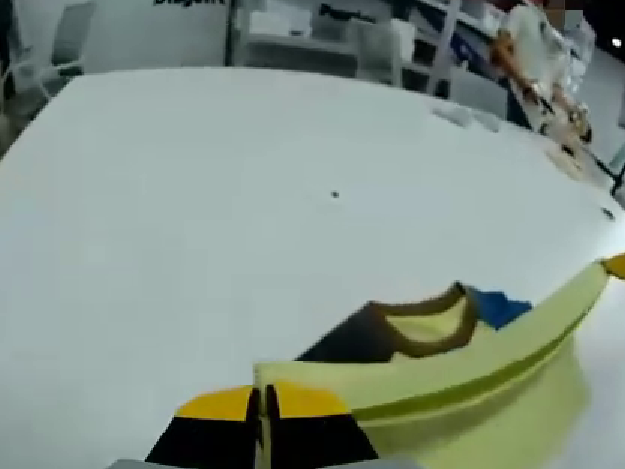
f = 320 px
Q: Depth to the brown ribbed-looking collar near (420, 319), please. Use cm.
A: 27.2
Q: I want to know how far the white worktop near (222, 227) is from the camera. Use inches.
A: 12.0
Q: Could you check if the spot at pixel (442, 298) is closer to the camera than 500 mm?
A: Yes
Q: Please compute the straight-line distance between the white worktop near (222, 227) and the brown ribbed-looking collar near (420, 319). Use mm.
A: 209
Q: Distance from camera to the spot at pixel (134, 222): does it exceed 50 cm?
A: No
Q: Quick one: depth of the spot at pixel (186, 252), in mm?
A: 271
